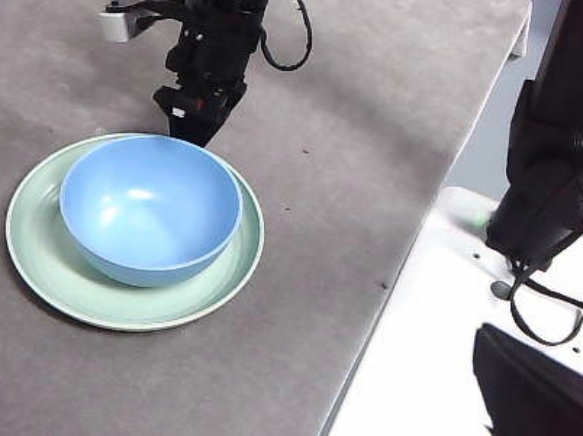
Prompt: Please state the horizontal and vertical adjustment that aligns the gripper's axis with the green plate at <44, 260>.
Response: Left by 14.4 cm, down by 15.5 cm

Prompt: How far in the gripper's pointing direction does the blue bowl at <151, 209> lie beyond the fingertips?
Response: 40.9 cm

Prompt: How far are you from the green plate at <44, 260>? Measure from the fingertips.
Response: 40.3 cm

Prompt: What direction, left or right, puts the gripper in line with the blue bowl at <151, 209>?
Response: Left

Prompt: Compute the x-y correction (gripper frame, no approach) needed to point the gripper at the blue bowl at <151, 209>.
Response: Left by 7.0 cm, down by 14.1 cm

